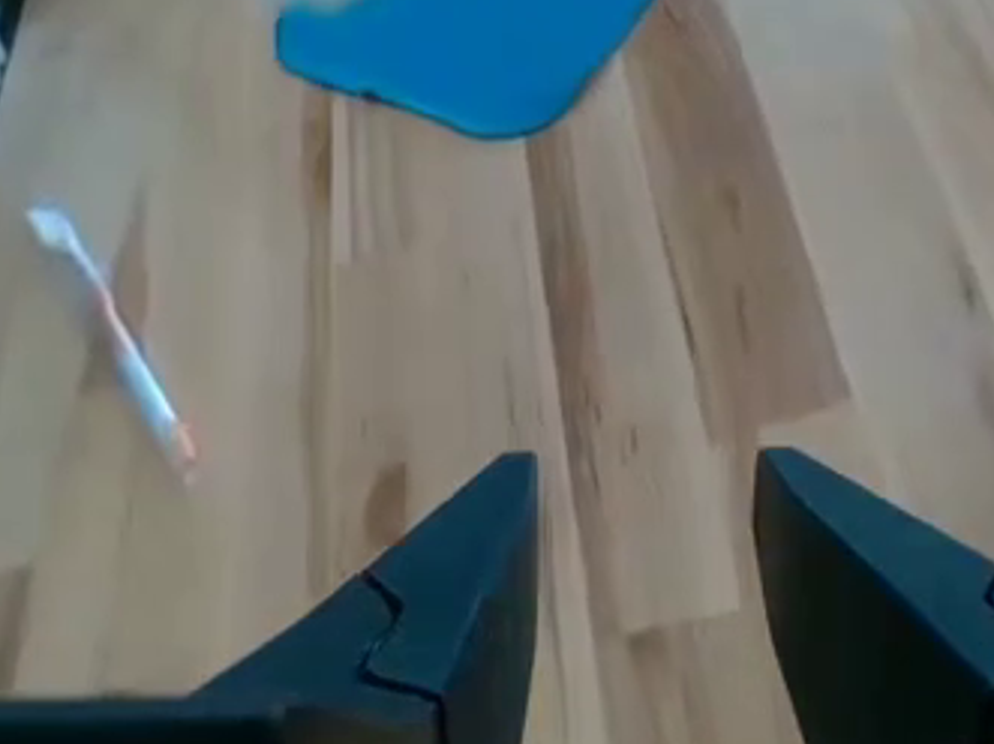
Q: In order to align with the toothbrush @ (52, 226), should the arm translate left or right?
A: left
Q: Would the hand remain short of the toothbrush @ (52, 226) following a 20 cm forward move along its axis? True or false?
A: true
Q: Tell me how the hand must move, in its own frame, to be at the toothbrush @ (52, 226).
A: left by 25.9 cm, down by 6.6 cm, forward by 35.3 cm
